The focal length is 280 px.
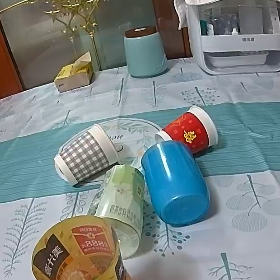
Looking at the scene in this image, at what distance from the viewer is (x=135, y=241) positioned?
1.003 ft

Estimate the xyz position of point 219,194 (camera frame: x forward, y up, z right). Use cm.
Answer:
(39.0, -7.7, 11.6)

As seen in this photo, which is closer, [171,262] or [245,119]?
[171,262]

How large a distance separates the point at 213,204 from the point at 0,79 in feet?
3.388

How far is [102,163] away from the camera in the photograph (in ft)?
1.503

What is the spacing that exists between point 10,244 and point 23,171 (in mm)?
198

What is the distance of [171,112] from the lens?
626mm

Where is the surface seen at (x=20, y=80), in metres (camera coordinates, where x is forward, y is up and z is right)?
(1.067, 0.271, -0.487)

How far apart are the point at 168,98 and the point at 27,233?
0.459m

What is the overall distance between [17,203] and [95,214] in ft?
0.776

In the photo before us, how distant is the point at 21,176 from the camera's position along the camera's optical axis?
53.4 centimetres

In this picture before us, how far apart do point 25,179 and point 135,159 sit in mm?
227

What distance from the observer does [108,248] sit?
0.604 feet

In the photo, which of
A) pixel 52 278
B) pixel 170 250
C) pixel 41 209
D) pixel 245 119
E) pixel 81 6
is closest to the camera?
pixel 52 278

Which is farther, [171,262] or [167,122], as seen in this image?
[167,122]

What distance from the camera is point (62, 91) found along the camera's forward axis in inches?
35.61

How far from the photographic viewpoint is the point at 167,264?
30.7 cm

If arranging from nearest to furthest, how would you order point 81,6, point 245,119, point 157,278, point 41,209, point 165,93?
point 157,278 < point 41,209 < point 245,119 < point 165,93 < point 81,6

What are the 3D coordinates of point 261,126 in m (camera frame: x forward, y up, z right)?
(0.526, 0.037, 0.242)

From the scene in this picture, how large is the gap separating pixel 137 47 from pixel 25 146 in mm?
423

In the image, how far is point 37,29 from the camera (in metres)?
0.972

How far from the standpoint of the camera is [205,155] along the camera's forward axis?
0.475 metres
